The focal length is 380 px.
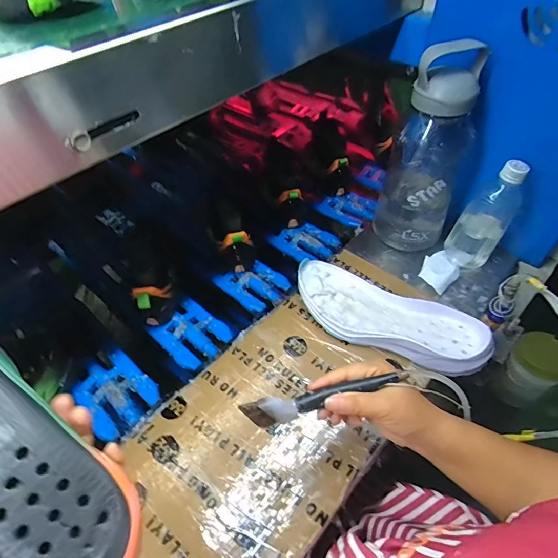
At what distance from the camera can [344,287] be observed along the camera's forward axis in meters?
0.586

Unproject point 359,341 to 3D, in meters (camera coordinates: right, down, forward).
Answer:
(0.114, 0.087, 0.532)

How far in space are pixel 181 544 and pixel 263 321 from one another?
0.958 ft

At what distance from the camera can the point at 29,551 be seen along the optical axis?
222 millimetres

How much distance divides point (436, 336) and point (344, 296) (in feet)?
0.453

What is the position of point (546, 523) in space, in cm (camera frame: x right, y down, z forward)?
(18.3, 16.7, 25.8)

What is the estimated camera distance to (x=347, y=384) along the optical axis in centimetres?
35.9

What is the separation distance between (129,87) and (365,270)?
522 millimetres

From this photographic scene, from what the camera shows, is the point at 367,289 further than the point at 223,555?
Yes

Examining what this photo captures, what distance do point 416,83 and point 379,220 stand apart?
9.29 inches

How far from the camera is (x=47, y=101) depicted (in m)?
0.675

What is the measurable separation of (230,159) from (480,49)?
0.664 m

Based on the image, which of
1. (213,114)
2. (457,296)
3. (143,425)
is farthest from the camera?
(213,114)

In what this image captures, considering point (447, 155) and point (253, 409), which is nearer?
point (253, 409)

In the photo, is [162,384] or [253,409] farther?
[162,384]

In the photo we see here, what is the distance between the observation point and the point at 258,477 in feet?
1.417

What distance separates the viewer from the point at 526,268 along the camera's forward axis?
0.660 m

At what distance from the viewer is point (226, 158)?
1029mm

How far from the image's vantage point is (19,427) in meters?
0.250

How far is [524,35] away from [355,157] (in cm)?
52.4

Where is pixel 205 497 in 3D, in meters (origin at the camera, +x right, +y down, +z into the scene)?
(-0.082, 0.243, 0.419)

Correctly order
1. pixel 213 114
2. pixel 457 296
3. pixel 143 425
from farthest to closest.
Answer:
pixel 213 114 > pixel 457 296 > pixel 143 425

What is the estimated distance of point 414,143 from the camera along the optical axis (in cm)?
54.5
